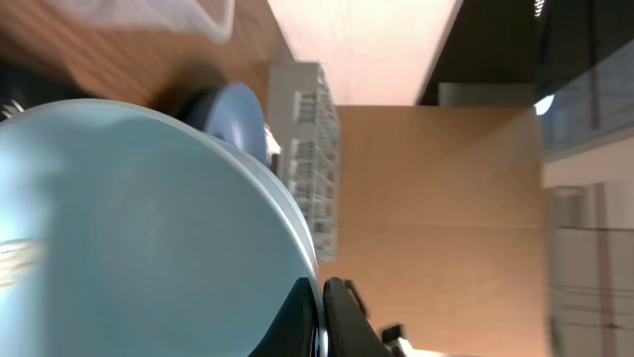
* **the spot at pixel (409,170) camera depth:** 112.7cm
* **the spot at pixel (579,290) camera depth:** 296.1cm
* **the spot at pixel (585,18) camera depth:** 155.0cm
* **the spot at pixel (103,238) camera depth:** 12.6cm
